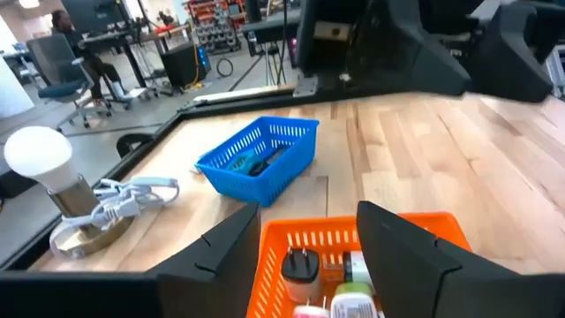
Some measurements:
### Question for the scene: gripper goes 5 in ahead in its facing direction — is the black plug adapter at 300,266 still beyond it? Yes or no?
no

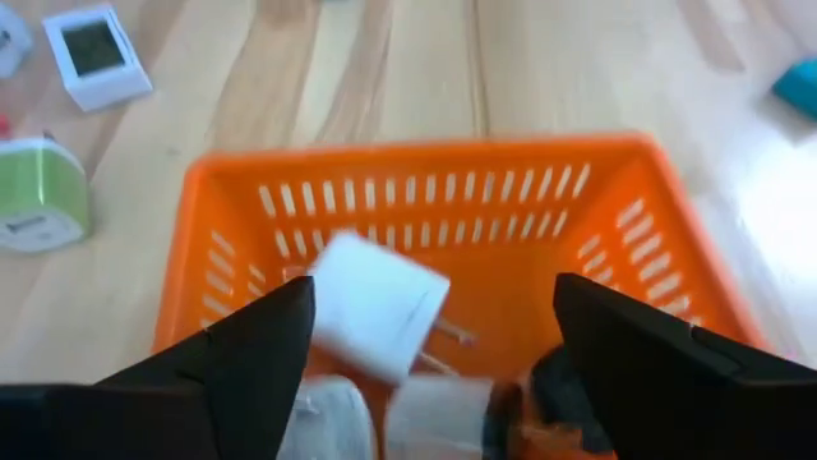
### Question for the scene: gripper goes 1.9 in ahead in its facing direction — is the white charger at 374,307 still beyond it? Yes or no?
no

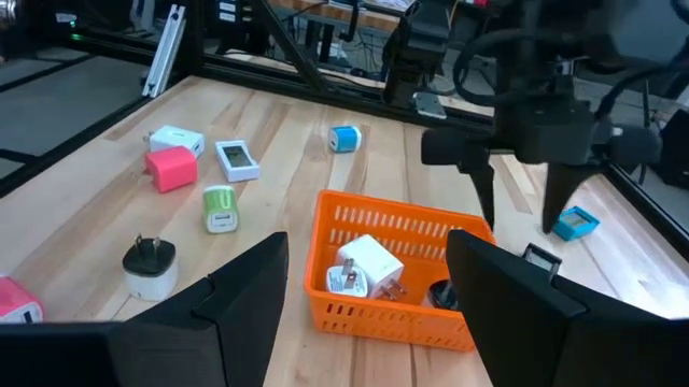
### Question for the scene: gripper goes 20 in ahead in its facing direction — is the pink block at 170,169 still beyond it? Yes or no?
no

